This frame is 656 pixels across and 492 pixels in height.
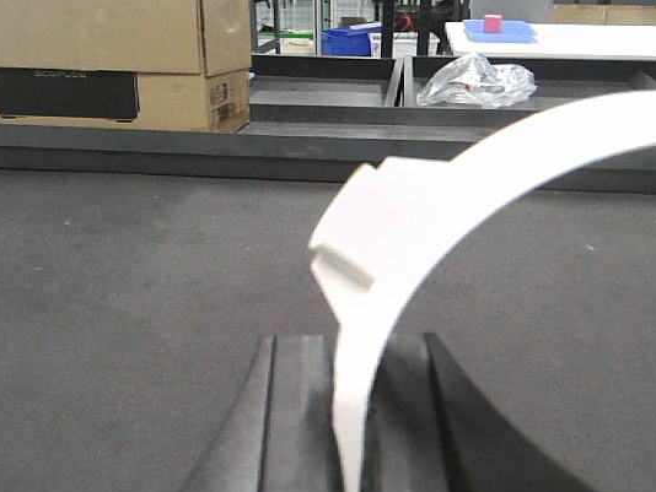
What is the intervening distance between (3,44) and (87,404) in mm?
624

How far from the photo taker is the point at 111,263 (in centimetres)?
75.3

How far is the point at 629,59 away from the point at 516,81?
0.489 m

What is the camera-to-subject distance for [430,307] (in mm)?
667

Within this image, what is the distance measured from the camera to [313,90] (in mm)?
1611

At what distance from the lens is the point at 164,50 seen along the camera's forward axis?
888 millimetres

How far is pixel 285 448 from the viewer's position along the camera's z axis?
0.083 meters

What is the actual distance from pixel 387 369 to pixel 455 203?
0.029 meters

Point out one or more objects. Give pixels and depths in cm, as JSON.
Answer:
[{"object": "white curved pipe", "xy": [507, 161], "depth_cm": 8.8}, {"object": "plastic bag", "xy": [477, 80], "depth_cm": 152.1}]

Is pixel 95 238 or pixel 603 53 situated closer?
pixel 95 238

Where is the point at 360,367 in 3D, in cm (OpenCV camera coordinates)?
(0.4, 1.6, 8.3)

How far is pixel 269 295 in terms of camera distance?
691 mm

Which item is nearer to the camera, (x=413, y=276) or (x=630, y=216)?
(x=413, y=276)

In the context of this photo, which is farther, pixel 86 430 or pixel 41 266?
pixel 41 266

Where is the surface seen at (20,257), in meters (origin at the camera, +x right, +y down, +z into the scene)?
(-0.376, 0.013, 0.765)

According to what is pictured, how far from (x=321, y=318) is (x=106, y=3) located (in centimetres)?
56.4

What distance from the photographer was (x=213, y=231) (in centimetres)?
82.0

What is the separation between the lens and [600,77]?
1.725 meters
